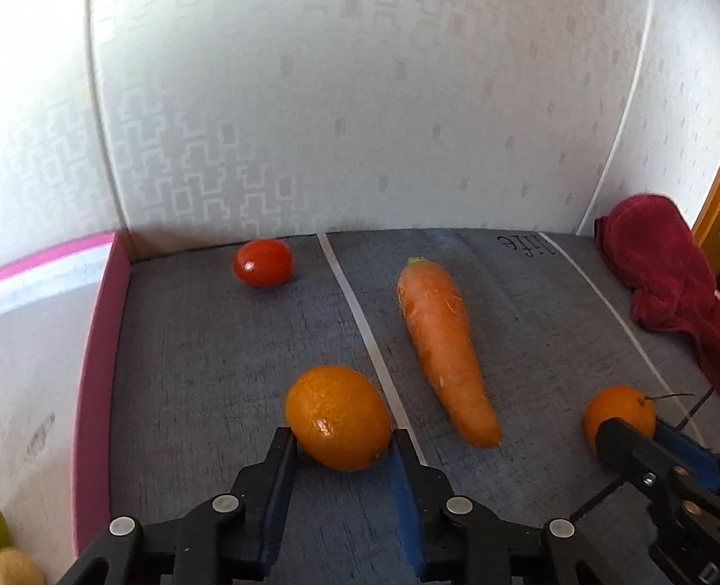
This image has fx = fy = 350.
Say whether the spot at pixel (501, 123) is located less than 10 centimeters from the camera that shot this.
Nope
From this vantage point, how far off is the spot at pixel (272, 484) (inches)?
Roughly 3.0 inches
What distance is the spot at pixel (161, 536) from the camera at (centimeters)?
Roughly 5.5 centimeters
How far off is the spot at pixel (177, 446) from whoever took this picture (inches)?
Roughly 4.3 inches
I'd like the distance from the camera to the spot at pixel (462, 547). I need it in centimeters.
Roughly 5.7 centimeters
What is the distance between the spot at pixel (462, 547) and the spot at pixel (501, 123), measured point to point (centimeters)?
Roughly 24.0 centimeters
